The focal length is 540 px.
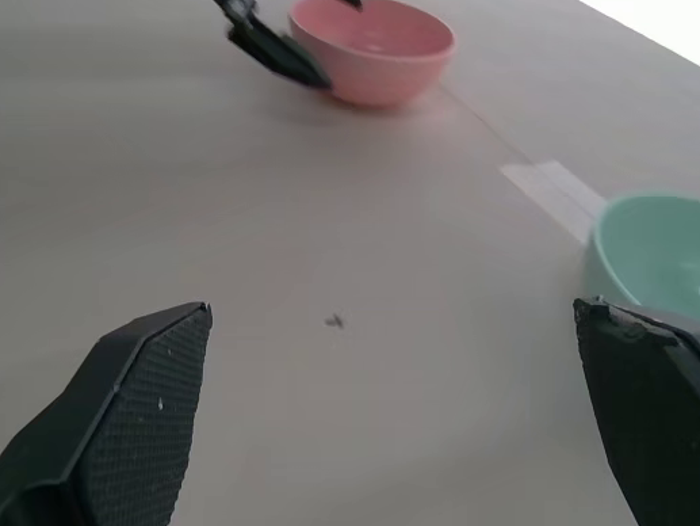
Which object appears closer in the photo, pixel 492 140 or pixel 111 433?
pixel 111 433

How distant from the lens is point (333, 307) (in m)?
0.276

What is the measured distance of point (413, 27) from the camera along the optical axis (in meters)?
0.442

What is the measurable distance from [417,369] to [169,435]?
0.613ft

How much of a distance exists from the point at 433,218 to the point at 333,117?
124 mm

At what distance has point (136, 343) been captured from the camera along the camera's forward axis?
0.247 ft

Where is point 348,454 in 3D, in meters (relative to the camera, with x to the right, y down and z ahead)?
(-0.001, 0.078, 0.218)

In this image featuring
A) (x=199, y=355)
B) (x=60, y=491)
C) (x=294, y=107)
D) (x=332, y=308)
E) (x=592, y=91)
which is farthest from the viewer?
(x=592, y=91)

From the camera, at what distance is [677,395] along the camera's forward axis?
0.069 metres

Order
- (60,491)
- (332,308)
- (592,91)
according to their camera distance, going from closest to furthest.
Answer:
(60,491), (332,308), (592,91)

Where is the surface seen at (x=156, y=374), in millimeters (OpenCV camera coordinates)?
(-28, 16, 78)

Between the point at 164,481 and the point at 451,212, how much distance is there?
30.0 cm

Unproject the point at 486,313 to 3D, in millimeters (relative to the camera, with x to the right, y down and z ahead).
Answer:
(74, 28, 292)

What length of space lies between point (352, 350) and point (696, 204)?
0.203m

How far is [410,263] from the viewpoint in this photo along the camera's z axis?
0.311 metres

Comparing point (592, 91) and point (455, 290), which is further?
point (592, 91)

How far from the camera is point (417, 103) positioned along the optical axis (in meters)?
0.452

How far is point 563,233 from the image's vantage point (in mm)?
361

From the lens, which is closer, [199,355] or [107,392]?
[107,392]

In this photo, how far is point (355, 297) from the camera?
28.3 centimetres

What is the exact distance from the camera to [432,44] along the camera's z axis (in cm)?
43.3

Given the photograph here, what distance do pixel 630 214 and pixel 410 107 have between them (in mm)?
219

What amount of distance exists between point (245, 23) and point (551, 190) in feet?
0.800
